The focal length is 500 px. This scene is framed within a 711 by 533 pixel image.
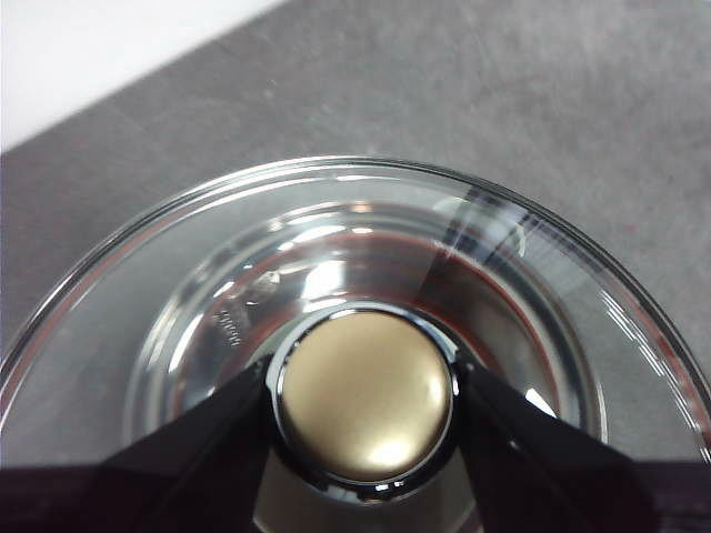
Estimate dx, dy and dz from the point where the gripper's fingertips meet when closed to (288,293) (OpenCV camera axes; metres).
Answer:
(-0.028, -0.017, 0.056)

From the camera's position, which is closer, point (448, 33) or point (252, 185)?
point (252, 185)

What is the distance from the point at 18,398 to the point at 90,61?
52.2cm

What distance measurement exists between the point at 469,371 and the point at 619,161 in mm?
507

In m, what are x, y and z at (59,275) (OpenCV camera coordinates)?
(-0.280, 0.008, 0.466)

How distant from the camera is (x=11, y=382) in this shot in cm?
16.7

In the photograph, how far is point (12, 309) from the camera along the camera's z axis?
1.464ft

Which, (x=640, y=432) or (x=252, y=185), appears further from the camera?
(x=640, y=432)

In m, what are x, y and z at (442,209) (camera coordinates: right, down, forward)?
(0.029, -0.021, 0.185)

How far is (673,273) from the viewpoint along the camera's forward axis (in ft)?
1.523

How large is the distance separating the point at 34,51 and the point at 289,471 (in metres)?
0.575

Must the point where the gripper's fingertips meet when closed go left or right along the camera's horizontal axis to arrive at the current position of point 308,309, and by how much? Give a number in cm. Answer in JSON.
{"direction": "left", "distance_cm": 2.1}

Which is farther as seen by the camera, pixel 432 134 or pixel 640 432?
pixel 432 134

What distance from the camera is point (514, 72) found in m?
0.621

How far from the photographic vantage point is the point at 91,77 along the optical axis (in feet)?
1.907

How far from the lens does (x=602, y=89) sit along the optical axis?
602 mm

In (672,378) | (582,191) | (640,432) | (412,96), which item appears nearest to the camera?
(672,378)

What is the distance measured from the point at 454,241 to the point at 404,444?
0.099m

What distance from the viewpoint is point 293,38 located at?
0.670 meters

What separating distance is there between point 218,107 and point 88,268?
46.1 centimetres

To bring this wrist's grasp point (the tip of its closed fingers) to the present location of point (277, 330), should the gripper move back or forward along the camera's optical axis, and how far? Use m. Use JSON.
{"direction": "forward", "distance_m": 0.054}

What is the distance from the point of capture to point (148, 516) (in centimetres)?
7.2

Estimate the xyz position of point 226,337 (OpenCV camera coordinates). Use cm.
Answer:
(-5.1, 2.6, 18.6)

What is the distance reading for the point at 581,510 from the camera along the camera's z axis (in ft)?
0.240

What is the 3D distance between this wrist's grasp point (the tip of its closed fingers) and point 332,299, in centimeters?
5.9

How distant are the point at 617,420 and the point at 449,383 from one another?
35.0 centimetres

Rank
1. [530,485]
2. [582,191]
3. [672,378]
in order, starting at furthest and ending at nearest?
[582,191]
[672,378]
[530,485]
